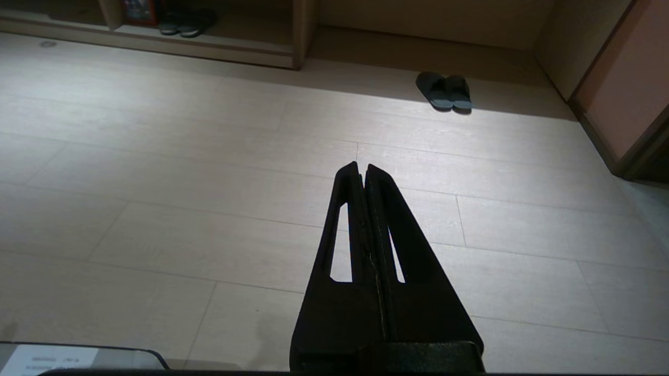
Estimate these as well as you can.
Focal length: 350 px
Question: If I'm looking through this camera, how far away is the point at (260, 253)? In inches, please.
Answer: 33.8

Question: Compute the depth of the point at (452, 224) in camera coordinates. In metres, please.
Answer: 0.973

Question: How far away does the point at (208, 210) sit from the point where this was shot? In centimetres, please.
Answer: 94.0

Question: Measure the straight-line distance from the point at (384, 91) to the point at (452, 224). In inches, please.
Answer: 27.9

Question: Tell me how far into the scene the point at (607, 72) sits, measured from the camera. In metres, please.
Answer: 1.289

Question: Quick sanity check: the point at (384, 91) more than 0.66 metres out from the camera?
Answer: yes

